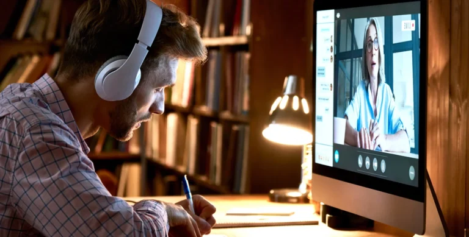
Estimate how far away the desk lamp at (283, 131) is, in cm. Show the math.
Edge pixels: (287, 75), (299, 198)
True size: about 31.6 cm
Size in the image = sqrt((299 - 287)^2 + (198 - 75)^2) = 124 px
Focal length: about 970 px
Distance = focal length * true size / size in the image = 970 * 31.6 / 124 = 247.2 cm
